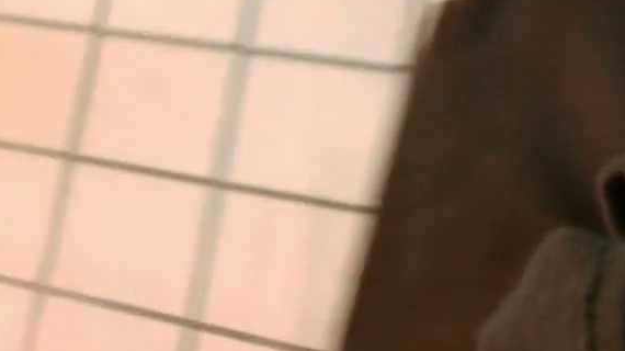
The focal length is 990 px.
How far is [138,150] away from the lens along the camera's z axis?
0.301 meters

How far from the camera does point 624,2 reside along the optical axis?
26.9 centimetres

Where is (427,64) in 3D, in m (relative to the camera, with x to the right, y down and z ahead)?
(0.032, -0.031, 0.281)

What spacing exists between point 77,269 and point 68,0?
3.50 inches

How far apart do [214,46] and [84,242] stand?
0.235ft

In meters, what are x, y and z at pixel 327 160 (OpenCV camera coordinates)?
(0.004, -0.004, 0.283)

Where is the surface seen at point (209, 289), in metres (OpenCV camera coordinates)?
(-0.029, 0.033, 0.284)

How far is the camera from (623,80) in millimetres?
265

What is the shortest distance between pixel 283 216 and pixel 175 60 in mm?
62

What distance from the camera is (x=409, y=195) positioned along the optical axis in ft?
0.902

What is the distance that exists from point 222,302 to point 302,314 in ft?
0.079

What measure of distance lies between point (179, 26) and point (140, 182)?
0.050 m

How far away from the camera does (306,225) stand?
0.280m

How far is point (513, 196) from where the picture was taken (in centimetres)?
26.6

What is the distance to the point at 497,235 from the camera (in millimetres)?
264

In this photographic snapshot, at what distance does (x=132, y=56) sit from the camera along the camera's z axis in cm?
31.0

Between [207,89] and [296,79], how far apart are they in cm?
2.8

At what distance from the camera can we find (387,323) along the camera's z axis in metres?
0.267
